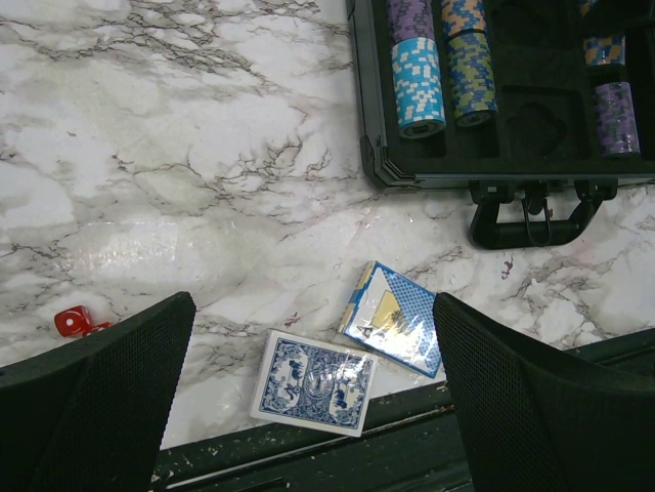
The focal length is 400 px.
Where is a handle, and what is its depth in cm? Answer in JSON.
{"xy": [489, 235], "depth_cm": 36.5}
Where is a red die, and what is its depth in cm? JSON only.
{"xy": [72, 322], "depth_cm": 26.8}
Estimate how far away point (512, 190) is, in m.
0.344
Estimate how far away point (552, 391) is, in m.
0.070
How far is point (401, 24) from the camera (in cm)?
31.5
